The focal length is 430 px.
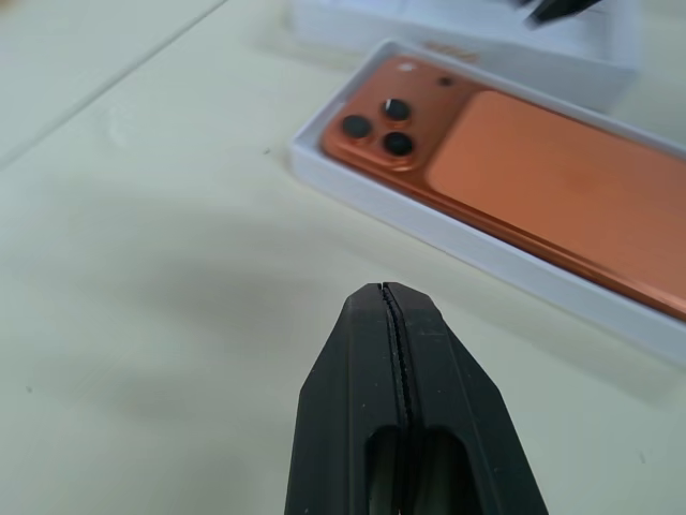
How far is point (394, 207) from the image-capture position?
6.80 inches

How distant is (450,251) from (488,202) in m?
0.024

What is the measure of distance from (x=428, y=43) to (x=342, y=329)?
20.8 cm

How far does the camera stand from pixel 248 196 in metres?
0.184

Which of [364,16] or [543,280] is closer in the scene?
[543,280]

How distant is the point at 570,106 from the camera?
0.639ft

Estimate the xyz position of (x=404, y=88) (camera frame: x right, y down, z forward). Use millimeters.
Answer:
(28, -78, 192)

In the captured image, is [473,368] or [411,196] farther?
[411,196]

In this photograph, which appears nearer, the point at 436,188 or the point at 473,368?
the point at 473,368

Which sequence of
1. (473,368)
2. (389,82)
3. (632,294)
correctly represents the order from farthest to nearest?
(389,82) > (632,294) > (473,368)

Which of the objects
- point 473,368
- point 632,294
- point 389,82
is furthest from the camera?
point 389,82

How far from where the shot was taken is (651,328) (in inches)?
6.03

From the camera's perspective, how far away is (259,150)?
19.8 centimetres

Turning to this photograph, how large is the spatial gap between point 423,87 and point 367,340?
0.519ft

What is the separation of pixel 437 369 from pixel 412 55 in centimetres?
19.6

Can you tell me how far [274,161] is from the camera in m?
0.195

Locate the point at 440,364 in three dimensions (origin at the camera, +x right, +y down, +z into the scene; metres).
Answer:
(0.015, 0.017, 0.067)

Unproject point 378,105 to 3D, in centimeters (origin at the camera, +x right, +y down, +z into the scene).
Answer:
(1.6, -6.7, 18.5)

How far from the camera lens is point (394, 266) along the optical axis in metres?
0.171

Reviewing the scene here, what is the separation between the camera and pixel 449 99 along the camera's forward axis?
19.1 cm

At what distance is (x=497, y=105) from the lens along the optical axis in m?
0.191

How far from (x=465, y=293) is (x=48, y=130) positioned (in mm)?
208

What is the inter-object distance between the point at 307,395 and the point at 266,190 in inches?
5.33
